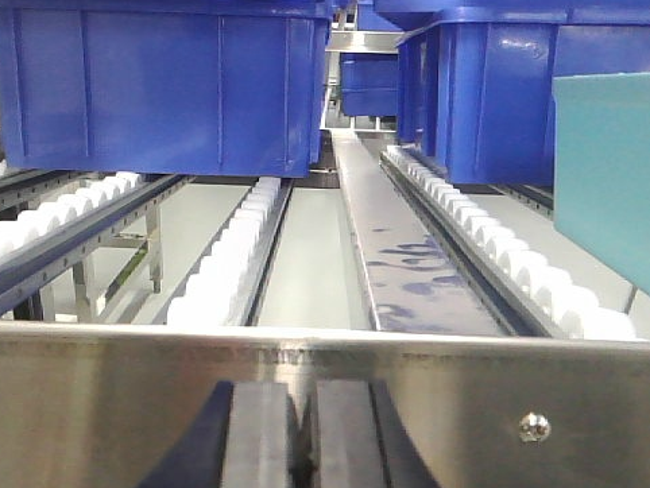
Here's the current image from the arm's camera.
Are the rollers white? Yes, they're white
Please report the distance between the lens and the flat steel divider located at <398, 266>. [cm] The depth is 33.4 centimeters.
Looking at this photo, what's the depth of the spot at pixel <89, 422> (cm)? That's 20.0 centimeters.
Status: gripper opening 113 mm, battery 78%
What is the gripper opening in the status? 113 mm
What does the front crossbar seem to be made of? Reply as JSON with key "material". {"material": "metal"}
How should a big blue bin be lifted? Level, with support on both sides
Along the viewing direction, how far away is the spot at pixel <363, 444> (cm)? Somewhere near 9.4 centimeters.
